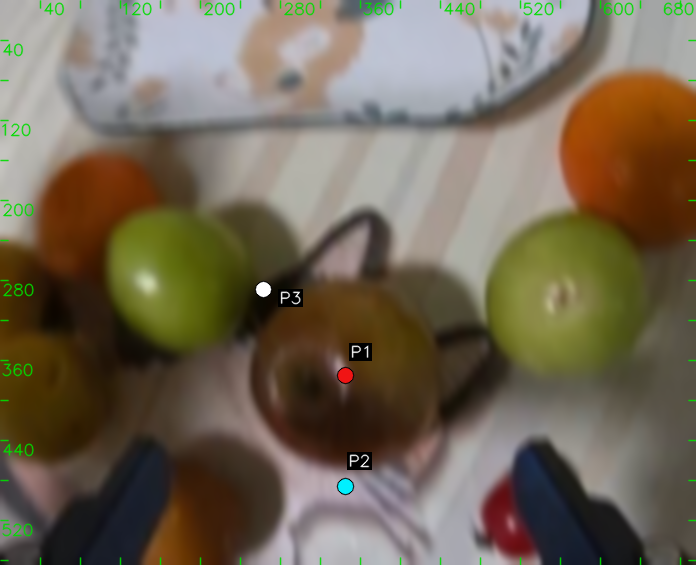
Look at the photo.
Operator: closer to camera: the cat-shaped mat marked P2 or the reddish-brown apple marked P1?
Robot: reddish-brown apple
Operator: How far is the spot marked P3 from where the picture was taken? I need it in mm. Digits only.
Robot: 225
